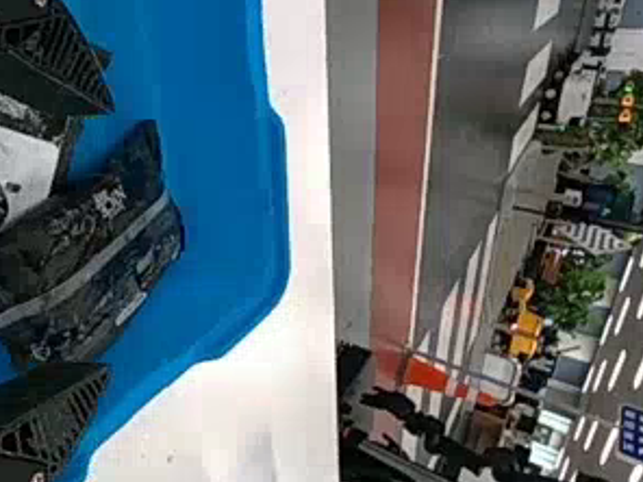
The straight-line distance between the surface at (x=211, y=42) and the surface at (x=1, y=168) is 12 cm.
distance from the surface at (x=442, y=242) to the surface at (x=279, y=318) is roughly 399 cm
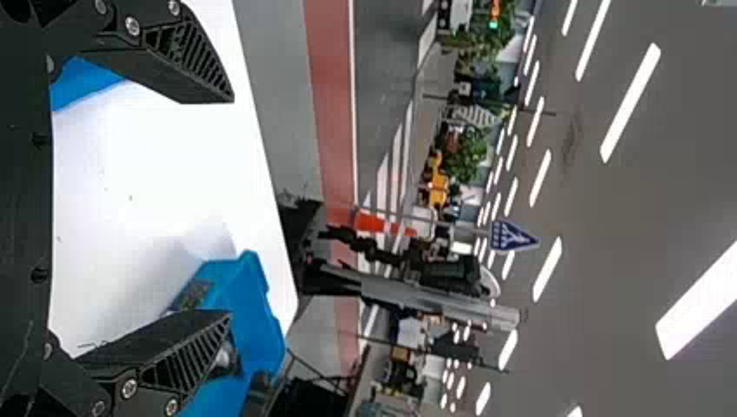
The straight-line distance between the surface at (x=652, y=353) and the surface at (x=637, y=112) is 237 cm.
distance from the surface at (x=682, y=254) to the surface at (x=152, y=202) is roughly 334 cm
